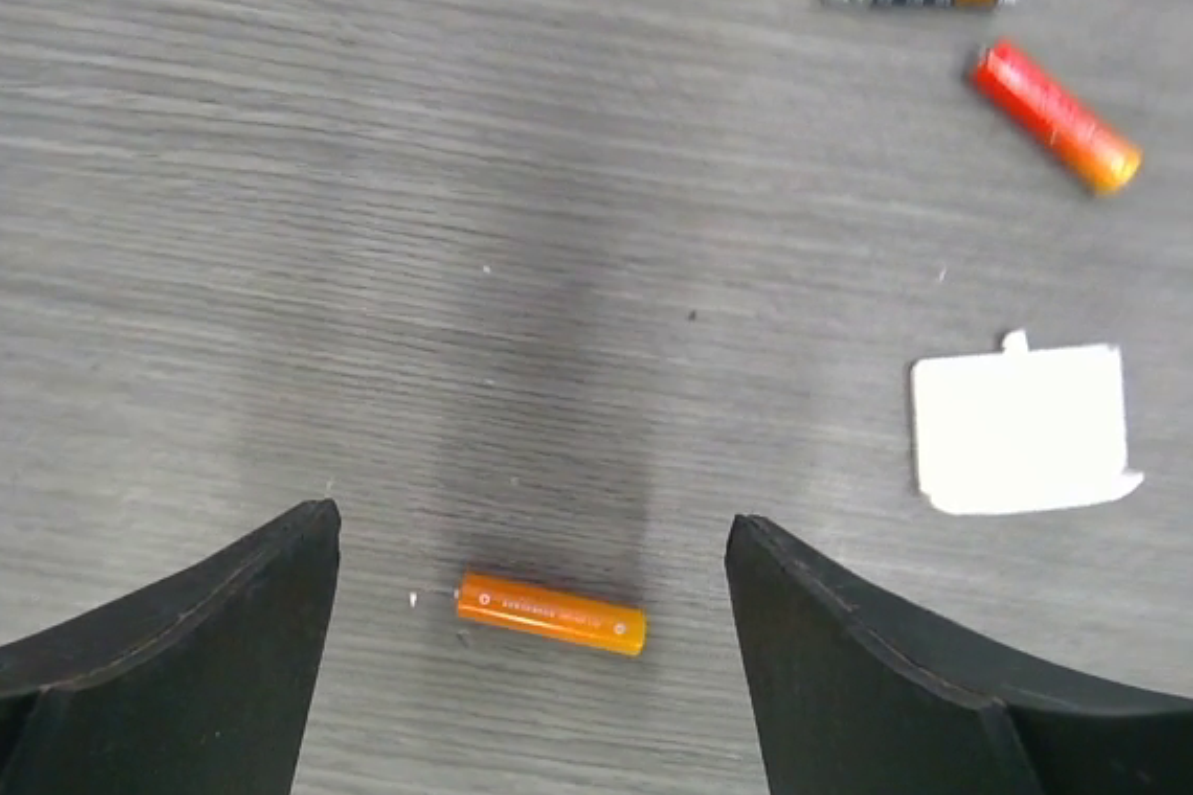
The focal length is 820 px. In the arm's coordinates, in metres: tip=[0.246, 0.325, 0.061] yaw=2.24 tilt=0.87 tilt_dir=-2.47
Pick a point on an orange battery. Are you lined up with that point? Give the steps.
Orange battery: pixel (488, 599)
Where the gripper would land if lowered straight down: (533, 510)
Gap right in the image ≈ -0.010 m
Gap up in the image ≈ -0.020 m
Image right, in the arm's axes = (cos(yaw), sin(yaw)) = (cos(2.24), sin(2.24)) = (-0.620, 0.784)
Image up, in the arm's axes = (-sin(yaw), cos(yaw)) = (-0.784, -0.620)
Move = gap right × image right + gap up × image up = -0.010 × (-0.620, 0.784) + (-0.020) × (-0.784, -0.620) = (0.022, 0.005) m
New position = tip + move = (0.246, 0.325) + (0.022, 0.005) = (0.268, 0.330) m
Distance to move = √(0.022² + 0.005²) = 0.023 m
Lined up (within 0.02 m)? 0.023 ≥ 0.02, so no
